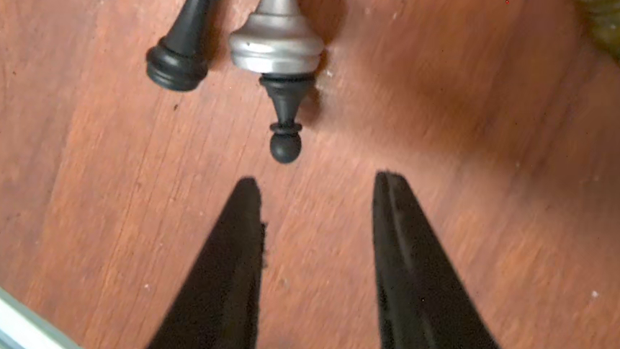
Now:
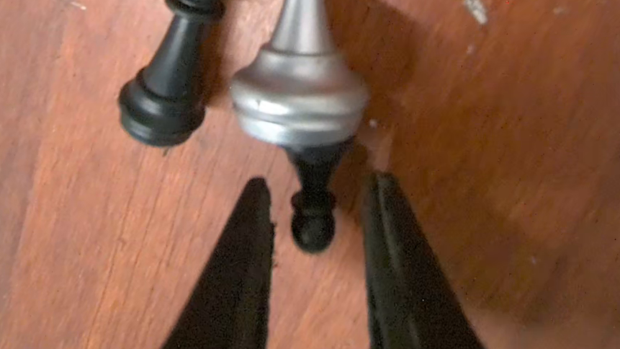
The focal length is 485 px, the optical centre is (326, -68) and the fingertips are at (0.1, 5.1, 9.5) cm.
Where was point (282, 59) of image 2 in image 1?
[265, 17]
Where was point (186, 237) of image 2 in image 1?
[190, 175]
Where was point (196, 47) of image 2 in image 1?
[203, 18]
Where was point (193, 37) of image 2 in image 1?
[201, 10]
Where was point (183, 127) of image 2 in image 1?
[194, 76]
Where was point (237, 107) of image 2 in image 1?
[233, 52]
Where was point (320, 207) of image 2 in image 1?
[290, 129]
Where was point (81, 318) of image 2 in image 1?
[101, 254]
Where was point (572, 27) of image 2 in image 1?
out of view
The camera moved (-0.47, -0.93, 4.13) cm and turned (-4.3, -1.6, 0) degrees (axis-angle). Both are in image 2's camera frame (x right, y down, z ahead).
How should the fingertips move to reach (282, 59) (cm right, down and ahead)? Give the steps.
In image 1: (265, 17)
Lens distortion: small
With the camera's turn undone = (265, 17) rotated by (4.3, 1.6, 0) degrees = (279, -20)
Shift in y = -20 - 59 = -79 px
Pixels from centre = -20 - (-68) = 48 px
Depth = (focal length · move down - pixels from centre · move ahead) / shift = (485 · (-0.93) - 48 · 4.13) / (-79) = (-451.05 - 198.24) / (-79) = -649.29 / (-79) = 8.2 cm
Right of the camera ≈ -0.7 cm
Down from the camera ≈ 2.0 cm
From the fingertips = (right, down, depth) - fingertips = (-0.7, 2.0, 8.2) - (0.1, 5.1, 9.5) = (-0.8, -3.1, -1.3) cm
Would closing now pinch that exact spot? no
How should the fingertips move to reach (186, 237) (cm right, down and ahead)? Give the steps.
In image 1: (190, 175)
Lens distortion: small
With the camera's turn undone = (190, 175) rotated by (4.3, 1.6, 0) degrees = (209, 129)
Shift in y = 129 - 237 = -108 px
Pixels from centre = 129 - (-68) = 197 px
Depth = (focal length · move down - pixels from centre · move ahead) / shift = (485 · (-0.93) - 197 · 4.13) / (-108) = (-451.05 - 813.61) / (-108) = -1264.66 / (-108) = 11.7 cm
Right of the camera ≈ -3.4 cm
Down from the camera ≈ 6.9 cm
From the fingertips = (right, down, depth) - fingertips = (-3.4, 6.9, 11.7) - (0.1, 5.1, 9.5) = (-3.5, 1.8, 2.2) cm
Would closing now pinch that exact spot? no
